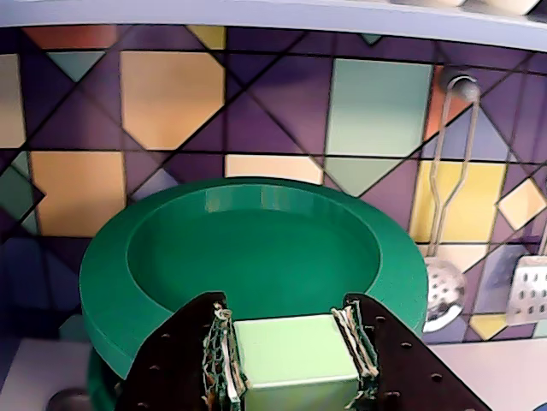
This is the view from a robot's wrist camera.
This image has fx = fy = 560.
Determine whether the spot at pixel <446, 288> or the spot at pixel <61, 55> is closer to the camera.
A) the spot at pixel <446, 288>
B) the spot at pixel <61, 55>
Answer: B
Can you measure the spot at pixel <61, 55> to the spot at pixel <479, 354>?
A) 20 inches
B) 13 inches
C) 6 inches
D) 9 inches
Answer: B
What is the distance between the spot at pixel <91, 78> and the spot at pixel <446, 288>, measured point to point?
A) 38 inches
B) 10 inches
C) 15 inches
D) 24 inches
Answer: B
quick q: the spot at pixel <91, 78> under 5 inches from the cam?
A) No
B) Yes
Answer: A
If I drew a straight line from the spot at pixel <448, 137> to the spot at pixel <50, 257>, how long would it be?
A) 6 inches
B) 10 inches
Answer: B
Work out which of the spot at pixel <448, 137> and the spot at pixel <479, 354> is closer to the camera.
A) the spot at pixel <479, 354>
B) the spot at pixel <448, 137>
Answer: B
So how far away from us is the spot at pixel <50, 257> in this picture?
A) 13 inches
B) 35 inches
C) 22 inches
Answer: A
